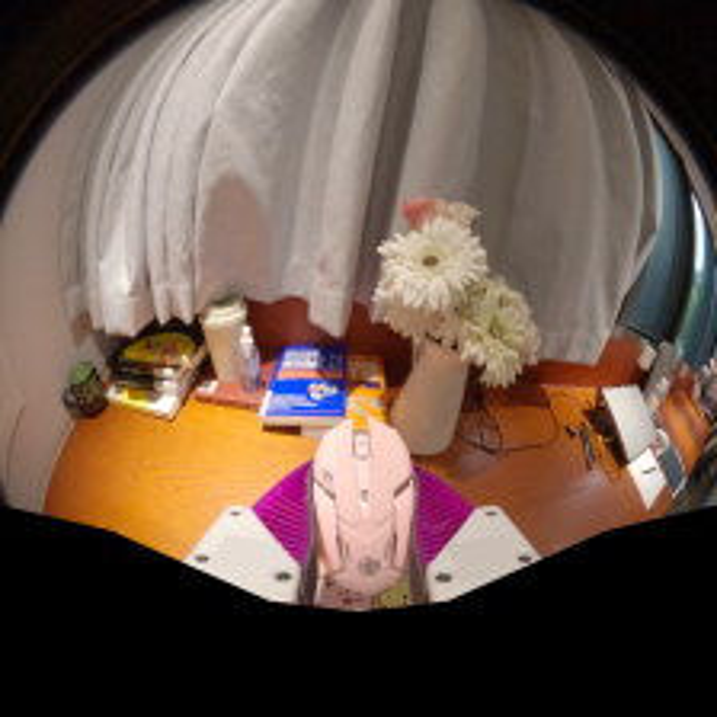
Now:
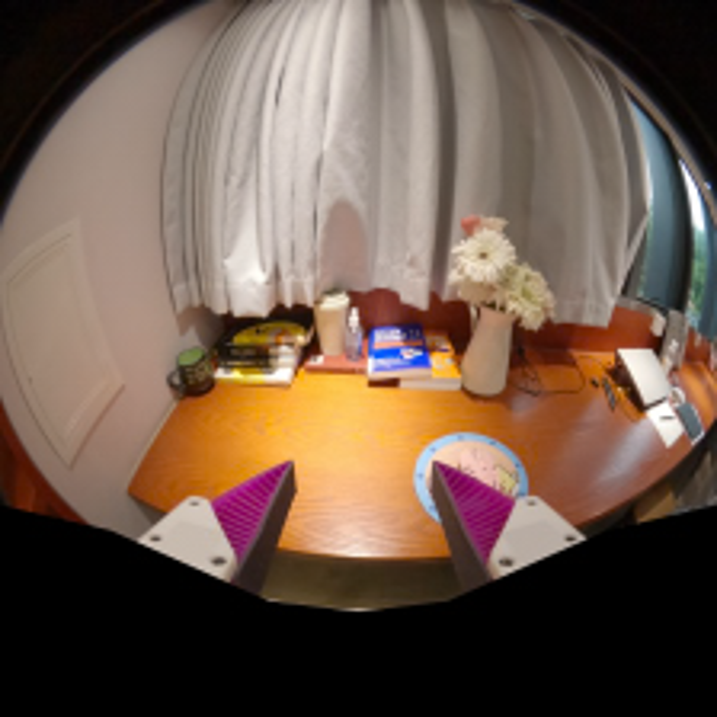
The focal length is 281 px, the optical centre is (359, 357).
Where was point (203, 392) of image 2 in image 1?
[95, 413]
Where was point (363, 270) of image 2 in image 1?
[265, 273]
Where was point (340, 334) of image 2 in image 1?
[233, 357]
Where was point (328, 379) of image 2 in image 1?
[219, 413]
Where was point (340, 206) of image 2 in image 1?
[228, 184]
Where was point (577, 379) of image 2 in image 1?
[549, 427]
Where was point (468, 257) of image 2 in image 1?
[404, 263]
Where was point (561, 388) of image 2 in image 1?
[527, 442]
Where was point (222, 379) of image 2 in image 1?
[113, 400]
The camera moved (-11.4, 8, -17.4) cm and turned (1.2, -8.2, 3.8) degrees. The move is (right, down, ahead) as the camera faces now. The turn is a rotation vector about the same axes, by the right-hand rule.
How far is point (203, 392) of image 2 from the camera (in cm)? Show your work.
In image 1: (95, 413)
Lens distortion: too large to triangulate
Depth by eye ≈ 63.7 cm
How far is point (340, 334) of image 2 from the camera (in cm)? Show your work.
In image 1: (233, 357)
Lens distortion: too large to triangulate
Depth by eye ≈ 68.6 cm
